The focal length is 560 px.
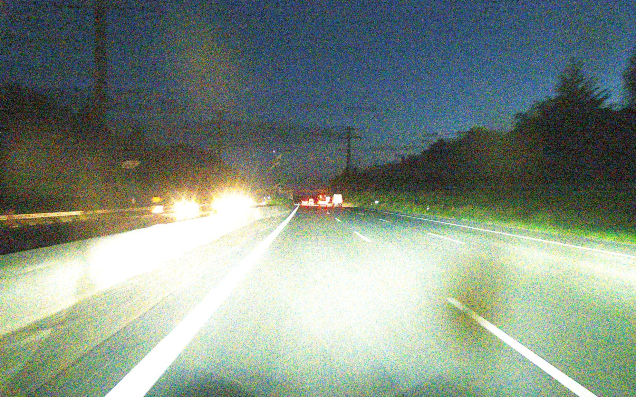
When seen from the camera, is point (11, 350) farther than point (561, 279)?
No

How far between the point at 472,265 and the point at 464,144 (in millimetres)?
61038

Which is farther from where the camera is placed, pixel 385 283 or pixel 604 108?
pixel 604 108

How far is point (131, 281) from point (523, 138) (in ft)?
156

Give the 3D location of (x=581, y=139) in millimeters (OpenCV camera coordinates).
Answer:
(19252, -4099, 40480)

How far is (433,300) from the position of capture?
27.9 ft

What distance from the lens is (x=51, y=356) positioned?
536 cm

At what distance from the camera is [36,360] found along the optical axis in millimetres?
5226

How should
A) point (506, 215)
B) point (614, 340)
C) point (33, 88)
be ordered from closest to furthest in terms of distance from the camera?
point (614, 340), point (506, 215), point (33, 88)

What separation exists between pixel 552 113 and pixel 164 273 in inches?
1796

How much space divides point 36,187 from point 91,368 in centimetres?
5184

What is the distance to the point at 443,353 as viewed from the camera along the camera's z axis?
18.4ft

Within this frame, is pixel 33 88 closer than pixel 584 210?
No

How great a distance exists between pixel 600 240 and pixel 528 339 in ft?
61.7

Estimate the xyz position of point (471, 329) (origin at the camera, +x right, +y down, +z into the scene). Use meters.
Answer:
(1.82, 1.48, 6.59)

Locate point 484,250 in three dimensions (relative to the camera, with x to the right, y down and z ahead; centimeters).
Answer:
(518, 154, 1731)

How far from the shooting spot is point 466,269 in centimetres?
1223

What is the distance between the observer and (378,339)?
6060mm

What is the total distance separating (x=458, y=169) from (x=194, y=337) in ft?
211

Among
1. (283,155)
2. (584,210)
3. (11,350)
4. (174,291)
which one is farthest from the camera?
(283,155)

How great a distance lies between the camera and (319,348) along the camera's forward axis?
5774 millimetres

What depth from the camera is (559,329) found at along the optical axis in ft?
21.8

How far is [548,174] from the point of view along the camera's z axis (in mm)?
39649
